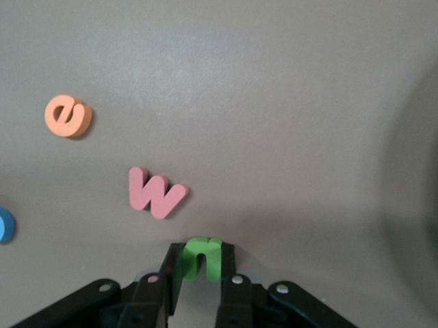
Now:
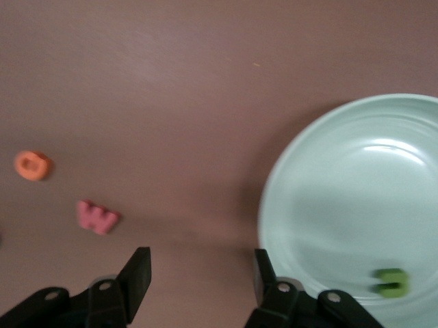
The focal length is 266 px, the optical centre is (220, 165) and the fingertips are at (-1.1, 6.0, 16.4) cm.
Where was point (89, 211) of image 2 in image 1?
[144, 183]
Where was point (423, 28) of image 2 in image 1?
out of view
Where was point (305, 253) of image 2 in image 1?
out of view
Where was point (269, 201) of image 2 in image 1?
out of view
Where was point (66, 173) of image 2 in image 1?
[112, 127]
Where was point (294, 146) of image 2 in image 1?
out of view
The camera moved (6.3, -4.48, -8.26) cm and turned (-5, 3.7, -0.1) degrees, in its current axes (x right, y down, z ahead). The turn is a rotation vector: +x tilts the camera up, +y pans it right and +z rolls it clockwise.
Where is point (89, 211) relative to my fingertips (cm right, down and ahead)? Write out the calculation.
In image 1: (144, 183)
Lens distortion: small
Without the rotation = (144, 183) rotated by (5, -3.7, 0.1) degrees = (125, 160)
Disparity in y = 160 - 211 = -51 px
Pixels from centre = 160 - 165 = -5 px
Depth = (focal length * move down - pixels from centre * move ahead) / disparity = (266 * (-4.48) - (-5) * (-8.26)) / (-51) = (-1191.68 - 41.3) / (-51) = -1232.98 / (-51) = 24.2 cm
Right of the camera = (x - centre x) * depth / focal length = (89 - 220) * 24.2 / 266 = -11.9 cm
Down from the camera = (y - centre y) * depth / focal length = (211 - 165) * 24.2 / 266 = 4.2 cm
From the fingertips = (right, down, depth) - fingertips = (-11.9, 4.2, 24.2) - (-1.1, 6.0, 16.4) = (-10.8, -1.8, 7.8) cm
Is that point where the fingertips would close? no
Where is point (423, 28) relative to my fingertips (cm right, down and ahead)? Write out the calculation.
In image 1: out of view, so can't triangulate
Depth by eye ≈ 20.8 cm
Right of the camera ≈ 16.1 cm
Down from the camera ≈ -10.8 cm
From the fingertips = (right, down, depth) - fingertips = (16.1, -10.8, 20.8) - (-1.1, 6.0, 16.4) = (17.2, -16.8, 4.4) cm
Is that point where the fingertips would close? no
